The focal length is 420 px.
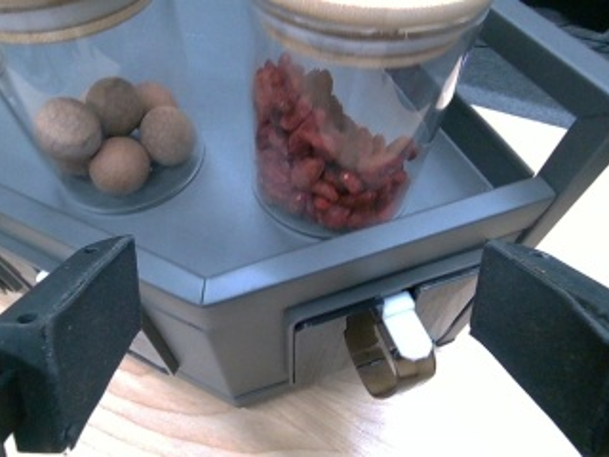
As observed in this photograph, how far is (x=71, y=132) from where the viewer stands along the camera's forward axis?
125mm

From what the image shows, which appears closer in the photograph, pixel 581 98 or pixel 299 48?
pixel 299 48

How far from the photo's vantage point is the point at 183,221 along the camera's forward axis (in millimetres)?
155

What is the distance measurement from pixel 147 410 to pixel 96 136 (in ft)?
0.55

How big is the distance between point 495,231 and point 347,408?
0.14 meters

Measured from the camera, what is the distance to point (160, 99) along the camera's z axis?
131 mm

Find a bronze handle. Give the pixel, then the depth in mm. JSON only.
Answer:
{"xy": [389, 353], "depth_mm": 157}

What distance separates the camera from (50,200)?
0.16 m

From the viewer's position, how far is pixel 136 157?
0.456 feet

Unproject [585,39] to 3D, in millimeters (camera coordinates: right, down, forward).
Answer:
(1082, -735, 1692)

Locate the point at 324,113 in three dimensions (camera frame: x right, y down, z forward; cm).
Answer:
(0.5, -3.1, 11.0)

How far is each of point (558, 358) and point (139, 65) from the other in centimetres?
12.3

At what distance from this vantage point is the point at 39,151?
138mm

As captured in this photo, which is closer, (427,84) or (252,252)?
(427,84)

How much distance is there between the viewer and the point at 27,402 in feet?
0.20

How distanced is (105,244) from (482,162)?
0.489ft

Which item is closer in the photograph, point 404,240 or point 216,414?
point 404,240

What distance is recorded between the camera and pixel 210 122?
0.19 metres
